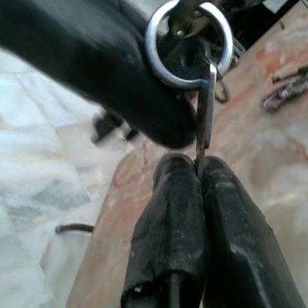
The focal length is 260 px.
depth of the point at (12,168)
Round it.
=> Its depth is about 89 cm.
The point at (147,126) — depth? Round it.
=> 9 cm from the camera.
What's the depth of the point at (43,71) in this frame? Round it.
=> About 8 cm from the camera.
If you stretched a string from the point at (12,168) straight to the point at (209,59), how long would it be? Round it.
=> It's about 94 cm.
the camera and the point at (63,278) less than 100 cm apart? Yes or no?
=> Yes
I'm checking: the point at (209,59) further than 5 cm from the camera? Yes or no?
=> Yes
